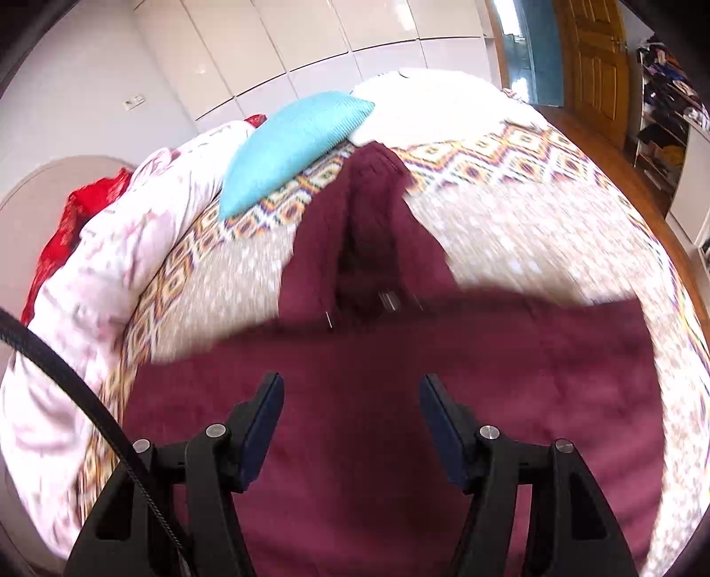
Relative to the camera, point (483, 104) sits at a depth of 441 mm.
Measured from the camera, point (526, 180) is 377 mm away.
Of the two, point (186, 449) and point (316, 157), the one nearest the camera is point (186, 449).
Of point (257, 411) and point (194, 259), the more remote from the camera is point (194, 259).
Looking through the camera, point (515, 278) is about 280 mm away.
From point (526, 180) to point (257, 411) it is 522 mm.
